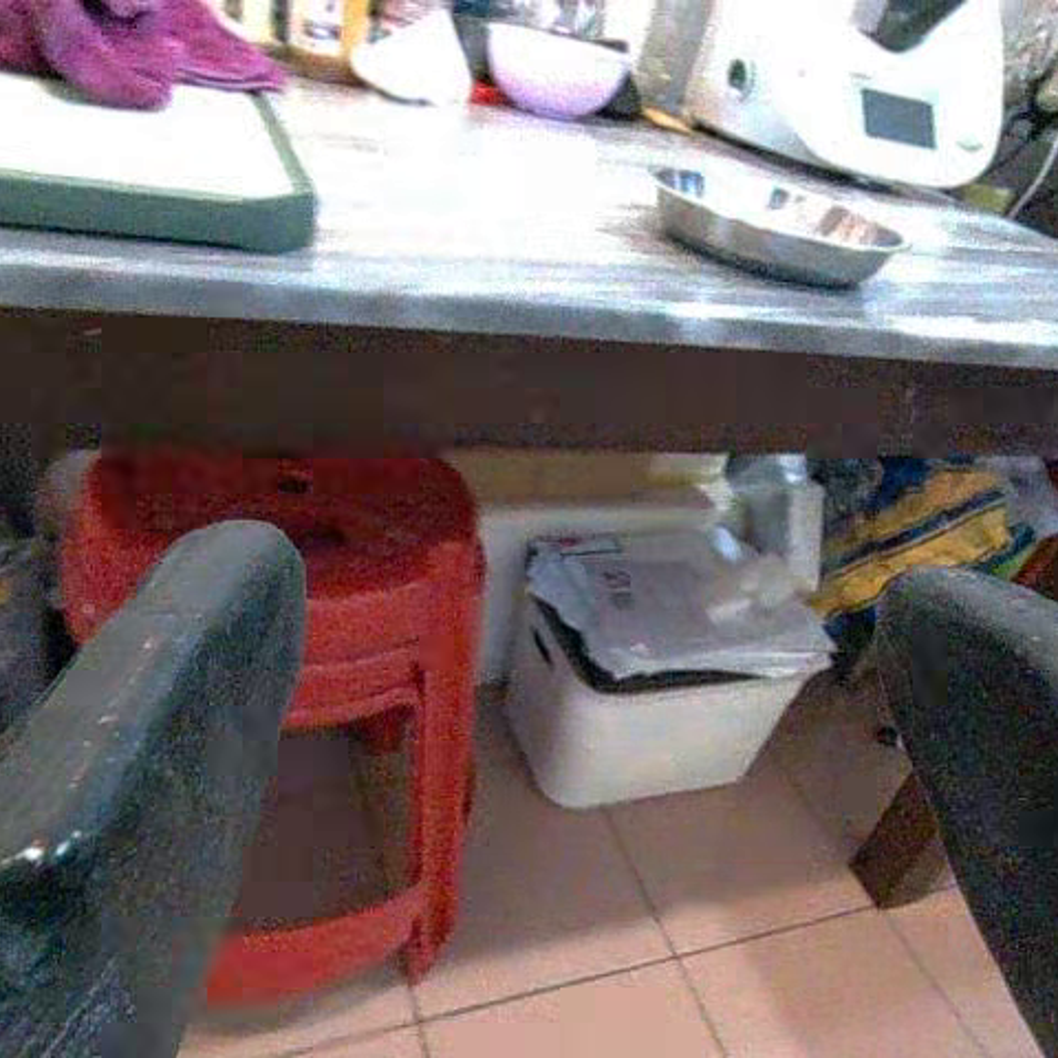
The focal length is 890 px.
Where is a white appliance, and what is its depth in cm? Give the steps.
Position in the image: (884, 89)
Edge pixels: (688, 93), (1001, 93)
Span in pixels = 1001 − 688 = 313 px
Actual span ≈ 32.3 cm
Distance from the camera = focal length × actual span ÷ span in pixels = 890 × 32.3 ÷ 313 = 91.8 cm
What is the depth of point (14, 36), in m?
0.436
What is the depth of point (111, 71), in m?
0.423
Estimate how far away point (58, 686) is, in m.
0.066
